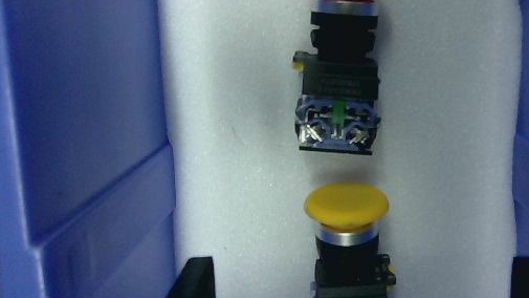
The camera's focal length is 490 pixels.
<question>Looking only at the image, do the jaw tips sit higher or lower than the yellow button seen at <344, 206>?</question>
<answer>lower</answer>
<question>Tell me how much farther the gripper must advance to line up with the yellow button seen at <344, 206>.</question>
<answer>roughly 2.3 in</answer>
